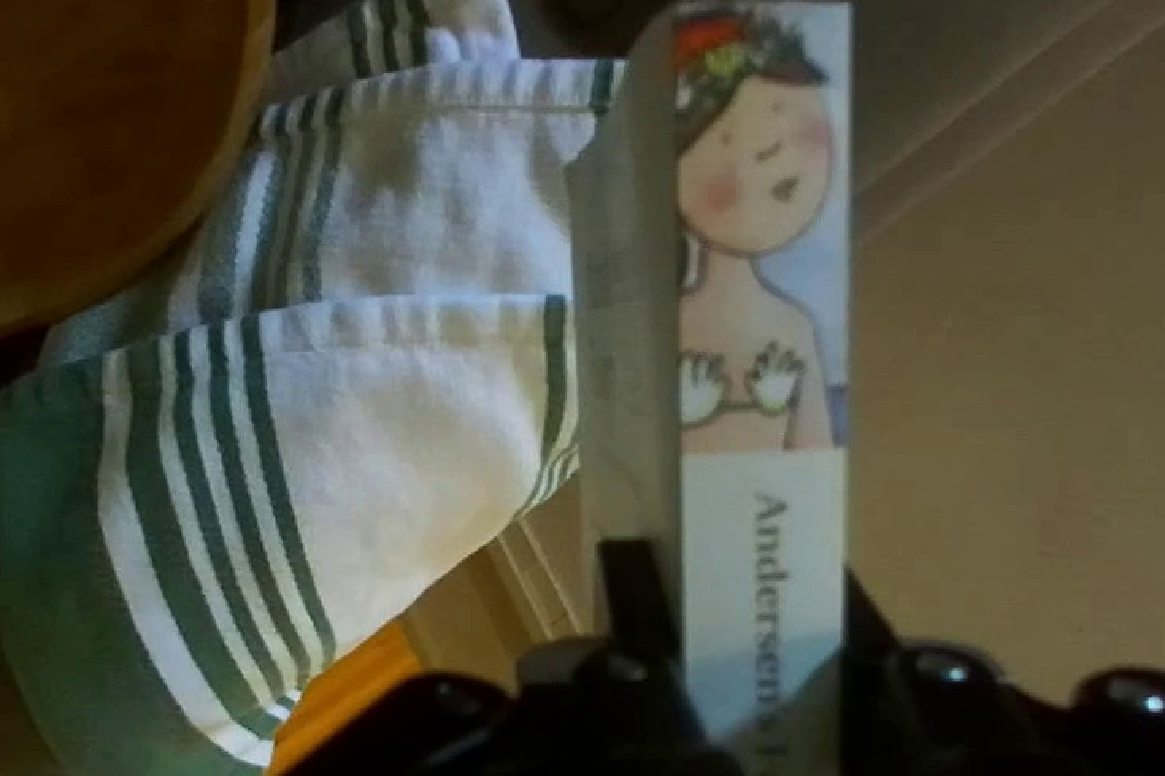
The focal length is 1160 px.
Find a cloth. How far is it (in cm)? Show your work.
Position in the image: (278, 432)
Edge pixels: (39, 728), (590, 62)
Apparent size = √((590 − 39)² + (728 − 62)²) = 864 px
Real size ≈ 28.2 cm
Distance from the camera = focal length × real size ÷ apparent size = 1160 × 28.2 ÷ 864 = 37.9 cm
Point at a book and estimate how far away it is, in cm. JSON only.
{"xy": [708, 170], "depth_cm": 12.5}
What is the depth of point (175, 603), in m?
0.379
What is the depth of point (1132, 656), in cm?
122.7
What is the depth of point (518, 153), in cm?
33.3
